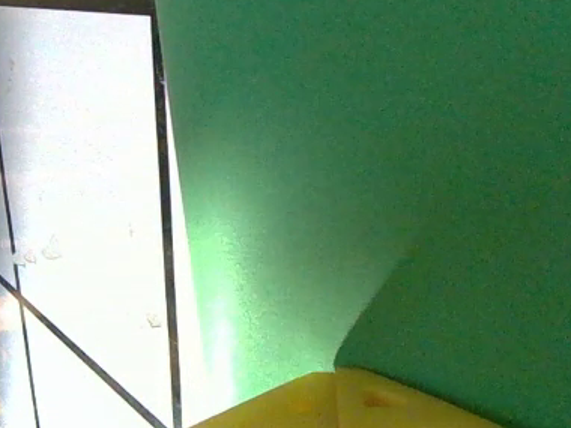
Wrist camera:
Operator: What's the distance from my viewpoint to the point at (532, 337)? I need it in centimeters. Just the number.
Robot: 6.7
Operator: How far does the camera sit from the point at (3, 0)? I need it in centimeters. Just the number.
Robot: 16.6
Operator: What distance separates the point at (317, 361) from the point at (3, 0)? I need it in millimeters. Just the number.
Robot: 137
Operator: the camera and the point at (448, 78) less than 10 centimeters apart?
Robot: Yes
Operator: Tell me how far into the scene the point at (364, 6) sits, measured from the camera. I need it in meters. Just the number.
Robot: 0.071
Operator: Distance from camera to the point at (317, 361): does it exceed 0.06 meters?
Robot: Yes
